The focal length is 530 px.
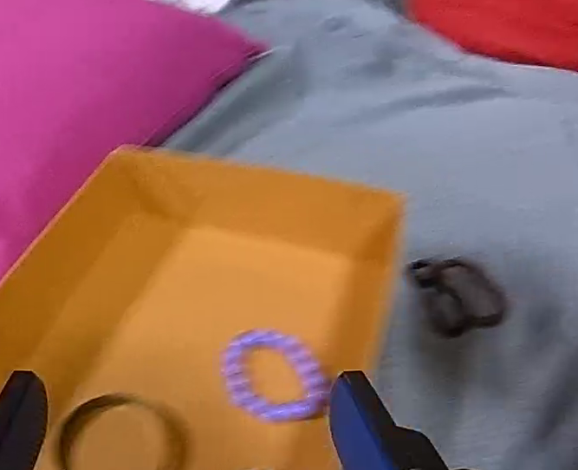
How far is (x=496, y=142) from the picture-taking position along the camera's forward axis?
0.507 metres

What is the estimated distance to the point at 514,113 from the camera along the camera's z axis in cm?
56.7

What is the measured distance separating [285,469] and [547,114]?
51.9 centimetres

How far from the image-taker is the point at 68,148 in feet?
1.172

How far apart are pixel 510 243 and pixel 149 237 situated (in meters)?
0.270

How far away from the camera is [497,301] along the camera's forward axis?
13.44 inches

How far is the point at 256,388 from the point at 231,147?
0.863 feet

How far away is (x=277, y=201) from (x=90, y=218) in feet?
0.403

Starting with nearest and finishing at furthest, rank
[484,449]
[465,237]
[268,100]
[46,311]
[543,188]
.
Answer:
[484,449]
[46,311]
[465,237]
[543,188]
[268,100]

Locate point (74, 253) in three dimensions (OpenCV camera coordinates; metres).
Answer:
(-0.136, 0.012, 0.319)

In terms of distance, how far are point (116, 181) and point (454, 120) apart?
36.4 cm

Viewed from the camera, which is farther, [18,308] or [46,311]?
[46,311]

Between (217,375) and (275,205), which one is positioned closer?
(217,375)

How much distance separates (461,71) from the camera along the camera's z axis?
0.640m

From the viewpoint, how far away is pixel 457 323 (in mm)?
325

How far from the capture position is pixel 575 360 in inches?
11.68

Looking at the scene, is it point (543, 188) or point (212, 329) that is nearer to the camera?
point (212, 329)

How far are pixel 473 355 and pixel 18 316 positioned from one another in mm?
271

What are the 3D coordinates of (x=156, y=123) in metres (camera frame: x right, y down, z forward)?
(-0.108, -0.093, 0.426)

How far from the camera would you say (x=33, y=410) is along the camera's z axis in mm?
97

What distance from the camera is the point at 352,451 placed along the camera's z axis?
0.335ft

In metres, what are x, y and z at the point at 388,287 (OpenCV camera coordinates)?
(0.049, 0.025, 0.258)

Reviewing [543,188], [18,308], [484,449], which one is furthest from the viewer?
[543,188]
